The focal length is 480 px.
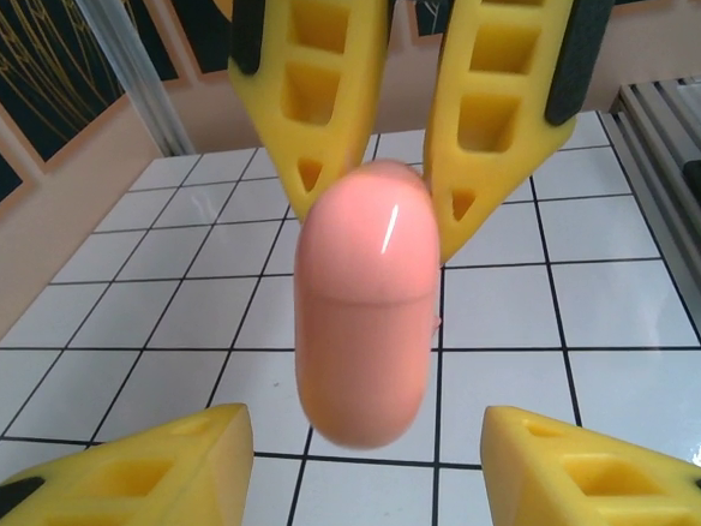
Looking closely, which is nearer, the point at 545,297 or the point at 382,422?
the point at 382,422

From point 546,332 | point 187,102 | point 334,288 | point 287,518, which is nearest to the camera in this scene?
point 334,288

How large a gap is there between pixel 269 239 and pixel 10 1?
431 mm

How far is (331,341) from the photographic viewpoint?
6.6 centimetres

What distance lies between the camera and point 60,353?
0.511 meters

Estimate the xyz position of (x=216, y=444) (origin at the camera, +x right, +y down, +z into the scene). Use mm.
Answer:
(-21, 28, 74)

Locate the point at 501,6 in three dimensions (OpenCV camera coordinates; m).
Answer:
(0.026, -0.044, 0.080)

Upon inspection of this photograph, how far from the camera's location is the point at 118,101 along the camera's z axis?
2.446 ft

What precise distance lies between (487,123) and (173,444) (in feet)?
0.267

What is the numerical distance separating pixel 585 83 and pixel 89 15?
810mm

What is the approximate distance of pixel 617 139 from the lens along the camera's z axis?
0.584 meters

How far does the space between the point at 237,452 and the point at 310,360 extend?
27mm

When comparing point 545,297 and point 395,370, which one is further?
point 545,297

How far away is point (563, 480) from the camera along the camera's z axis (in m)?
0.063

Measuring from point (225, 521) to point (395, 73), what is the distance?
0.711 metres

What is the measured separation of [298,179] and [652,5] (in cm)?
70.8

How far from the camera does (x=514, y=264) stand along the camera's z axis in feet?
1.509

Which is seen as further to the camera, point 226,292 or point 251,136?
point 251,136

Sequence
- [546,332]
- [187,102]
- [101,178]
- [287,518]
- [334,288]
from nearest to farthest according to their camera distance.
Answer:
[334,288]
[287,518]
[546,332]
[101,178]
[187,102]

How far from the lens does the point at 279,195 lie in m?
0.645

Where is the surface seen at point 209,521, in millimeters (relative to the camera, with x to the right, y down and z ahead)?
(-21, 38, 70)

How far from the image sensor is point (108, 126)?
28.48 inches

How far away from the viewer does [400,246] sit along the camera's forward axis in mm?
63
